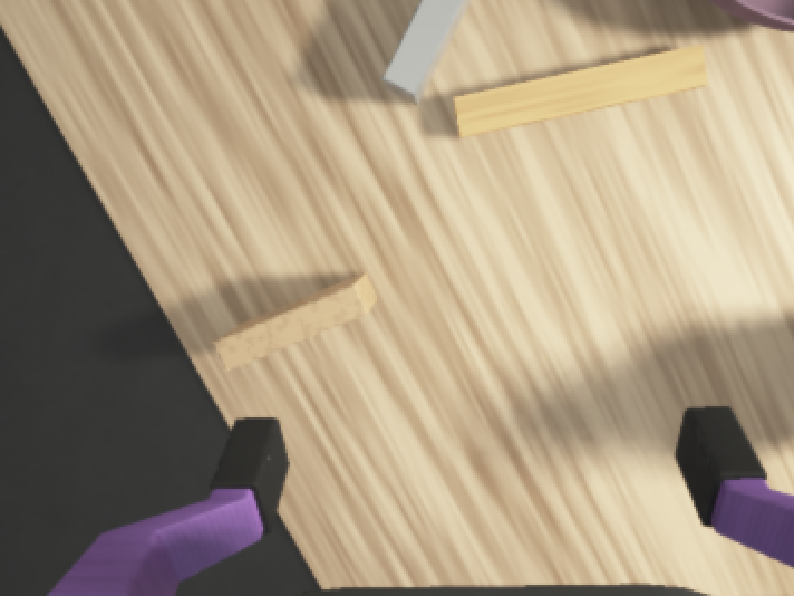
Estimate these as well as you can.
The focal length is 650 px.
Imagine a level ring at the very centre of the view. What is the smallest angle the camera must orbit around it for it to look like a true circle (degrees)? 10 degrees
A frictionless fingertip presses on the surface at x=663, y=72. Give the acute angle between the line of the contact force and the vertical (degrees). 0 degrees
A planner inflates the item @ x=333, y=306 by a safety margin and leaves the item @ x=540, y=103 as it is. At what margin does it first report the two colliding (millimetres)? 72 mm
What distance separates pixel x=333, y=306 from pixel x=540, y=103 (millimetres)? 119 mm
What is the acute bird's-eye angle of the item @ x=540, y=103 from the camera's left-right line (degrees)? 12 degrees
